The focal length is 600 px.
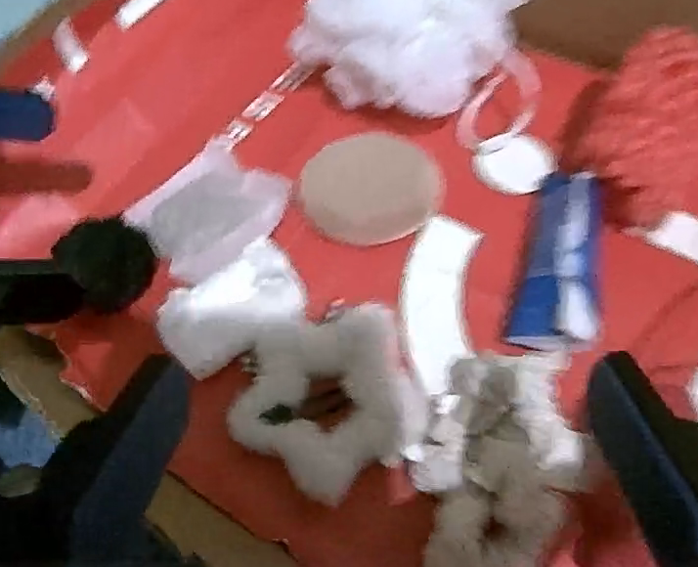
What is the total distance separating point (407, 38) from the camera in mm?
225

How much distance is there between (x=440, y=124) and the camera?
25.5 cm

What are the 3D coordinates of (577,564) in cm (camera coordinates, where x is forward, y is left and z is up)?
(15.9, -6.7, -8.8)

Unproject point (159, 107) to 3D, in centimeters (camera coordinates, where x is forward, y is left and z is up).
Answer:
(26.8, 9.2, 8.2)

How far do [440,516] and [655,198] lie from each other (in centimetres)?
13.5

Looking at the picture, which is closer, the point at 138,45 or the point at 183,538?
the point at 183,538

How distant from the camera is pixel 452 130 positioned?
0.252 metres

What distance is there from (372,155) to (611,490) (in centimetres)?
15.2

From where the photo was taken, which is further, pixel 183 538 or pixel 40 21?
pixel 40 21

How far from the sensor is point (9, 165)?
23.6 centimetres

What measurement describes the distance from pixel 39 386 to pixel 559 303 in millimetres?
170

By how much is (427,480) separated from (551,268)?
0.083 m

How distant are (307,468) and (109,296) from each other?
0.316ft

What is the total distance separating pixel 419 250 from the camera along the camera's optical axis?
0.722ft

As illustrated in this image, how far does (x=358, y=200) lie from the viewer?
8.84 inches

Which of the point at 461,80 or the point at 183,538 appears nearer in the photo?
the point at 183,538

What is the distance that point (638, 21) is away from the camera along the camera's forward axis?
228 mm

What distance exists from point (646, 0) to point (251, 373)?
0.224m

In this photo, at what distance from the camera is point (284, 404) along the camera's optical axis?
0.186 m

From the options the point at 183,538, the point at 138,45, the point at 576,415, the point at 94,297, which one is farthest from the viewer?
the point at 138,45

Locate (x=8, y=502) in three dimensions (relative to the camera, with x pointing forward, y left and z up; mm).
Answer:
(72, 48, -33)

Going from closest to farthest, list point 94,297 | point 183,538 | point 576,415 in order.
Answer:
point 183,538, point 576,415, point 94,297

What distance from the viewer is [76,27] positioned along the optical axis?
0.245 meters
